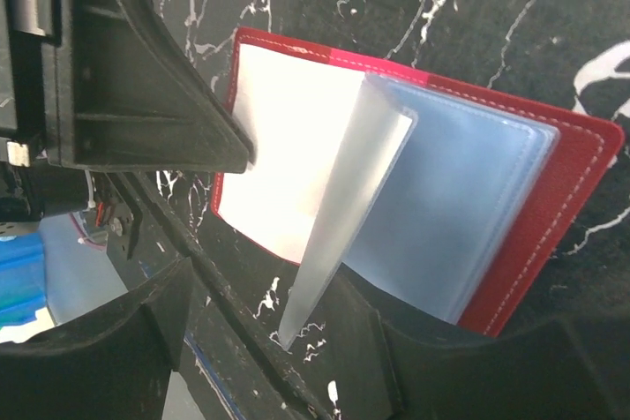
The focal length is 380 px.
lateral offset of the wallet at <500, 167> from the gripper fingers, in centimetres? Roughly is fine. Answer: 8 centimetres right.
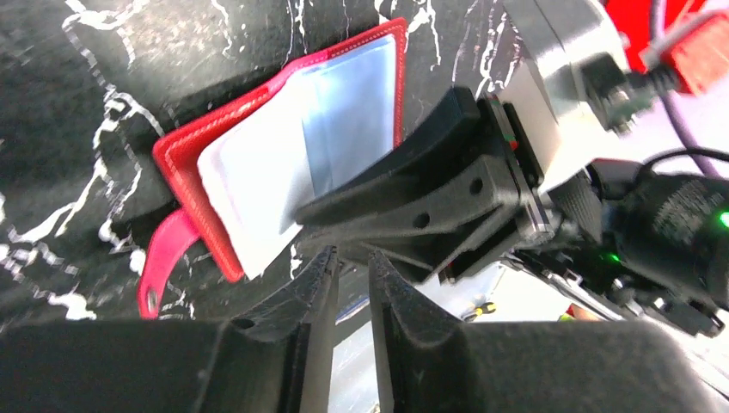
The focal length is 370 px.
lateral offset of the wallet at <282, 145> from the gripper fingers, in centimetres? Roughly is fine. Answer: 4 centimetres left.
